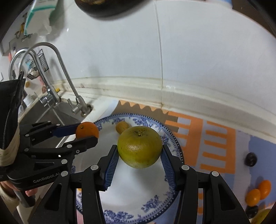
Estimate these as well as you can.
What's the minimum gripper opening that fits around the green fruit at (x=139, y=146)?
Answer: ~5 centimetres.
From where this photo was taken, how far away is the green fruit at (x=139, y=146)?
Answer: ~10 centimetres.
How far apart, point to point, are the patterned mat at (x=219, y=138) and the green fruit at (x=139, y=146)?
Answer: ~17 centimetres.
